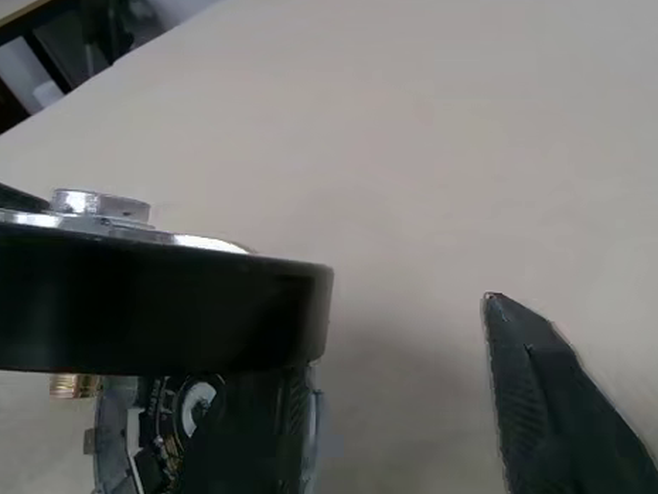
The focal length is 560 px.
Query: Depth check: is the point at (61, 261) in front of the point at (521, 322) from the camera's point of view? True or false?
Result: True.
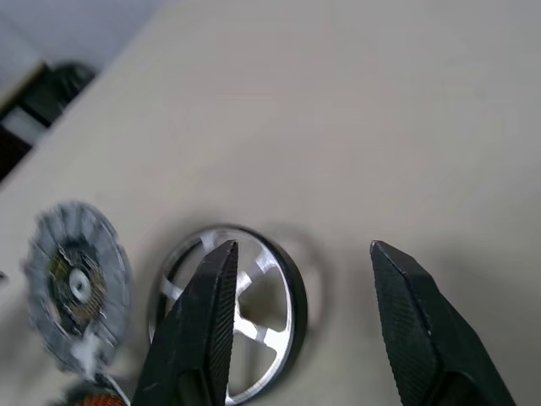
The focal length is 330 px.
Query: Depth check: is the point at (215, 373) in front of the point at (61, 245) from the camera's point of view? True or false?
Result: True.
